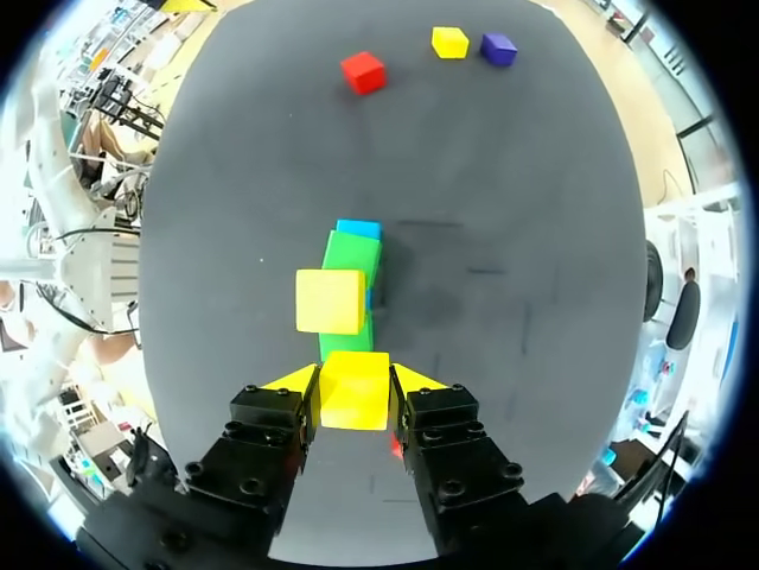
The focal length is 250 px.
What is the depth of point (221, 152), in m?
0.221
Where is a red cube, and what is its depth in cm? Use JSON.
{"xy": [362, 68], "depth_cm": 17.0}
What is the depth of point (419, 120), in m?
0.194
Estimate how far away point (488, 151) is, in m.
0.186
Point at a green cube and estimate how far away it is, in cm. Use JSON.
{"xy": [349, 252], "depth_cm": 14.4}
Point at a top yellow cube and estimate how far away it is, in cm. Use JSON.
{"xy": [330, 296], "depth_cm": 11.5}
